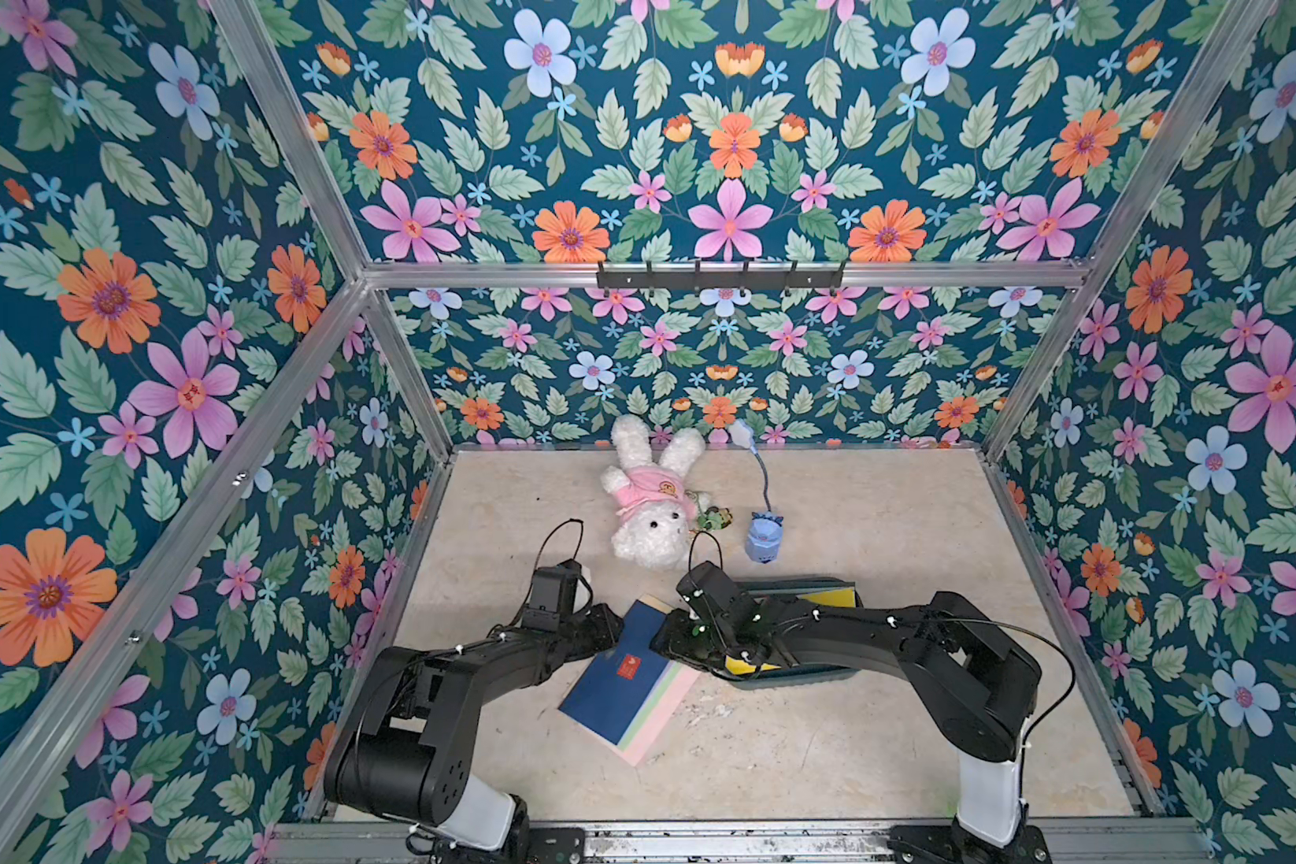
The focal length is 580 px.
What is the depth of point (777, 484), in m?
1.15
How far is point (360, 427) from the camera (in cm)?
98.7
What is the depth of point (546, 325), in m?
1.04
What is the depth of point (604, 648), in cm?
84.8
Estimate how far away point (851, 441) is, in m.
1.25
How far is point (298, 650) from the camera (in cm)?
83.7
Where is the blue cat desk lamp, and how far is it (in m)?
(764, 533), 0.986 m
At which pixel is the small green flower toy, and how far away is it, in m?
(718, 519), 1.084 m
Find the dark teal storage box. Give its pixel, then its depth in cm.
(791, 589), 92.2 cm
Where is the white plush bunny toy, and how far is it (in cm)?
(655, 509), 99.0 cm
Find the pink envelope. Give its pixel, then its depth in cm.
(683, 681), 90.5 cm
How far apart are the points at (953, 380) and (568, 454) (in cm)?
80.6
